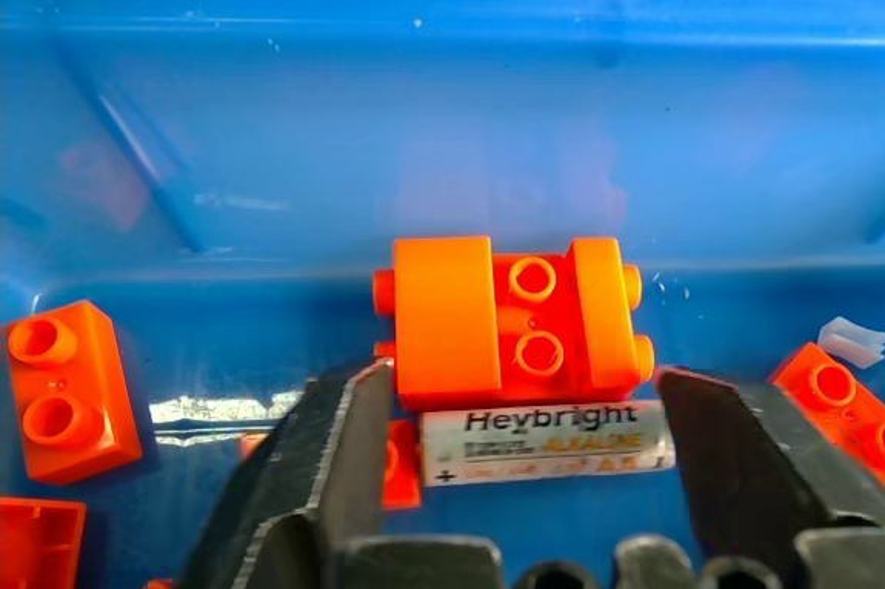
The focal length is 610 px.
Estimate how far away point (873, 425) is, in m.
0.118
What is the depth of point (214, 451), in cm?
12.1
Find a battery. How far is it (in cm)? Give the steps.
Position in the image: (547, 440)
Endpoints: (543, 406), (548, 477)
Span in the image = sqrt((548 - 543)**2 + (477 - 406)**2) = 71 px
True span ~ 1.4 cm
Distance from the camera = focal length * true span / span in the image = 610 * 1.4 / 71 = 12.0 cm
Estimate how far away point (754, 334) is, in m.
0.136
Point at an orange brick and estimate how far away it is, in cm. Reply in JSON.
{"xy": [516, 317], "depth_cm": 11.5}
